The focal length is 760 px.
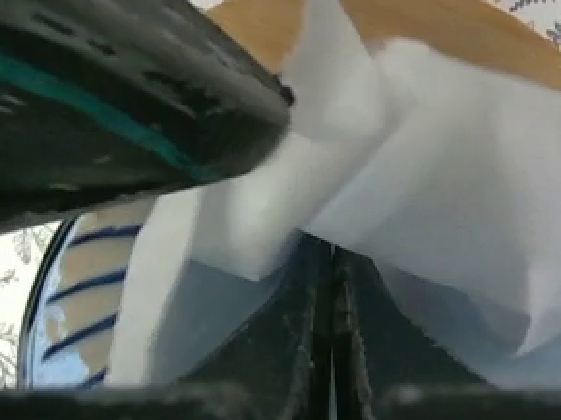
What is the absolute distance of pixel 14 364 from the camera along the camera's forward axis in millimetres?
330

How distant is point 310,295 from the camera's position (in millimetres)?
110

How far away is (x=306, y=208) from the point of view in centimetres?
9.4

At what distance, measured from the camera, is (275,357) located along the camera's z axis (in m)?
0.09

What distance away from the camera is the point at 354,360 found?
0.09 m

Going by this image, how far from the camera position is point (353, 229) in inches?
3.75

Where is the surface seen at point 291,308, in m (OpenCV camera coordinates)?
(0.002, 0.013, 0.105)

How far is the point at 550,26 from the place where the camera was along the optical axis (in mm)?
272

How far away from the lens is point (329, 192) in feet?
0.30

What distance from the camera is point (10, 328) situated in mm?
326
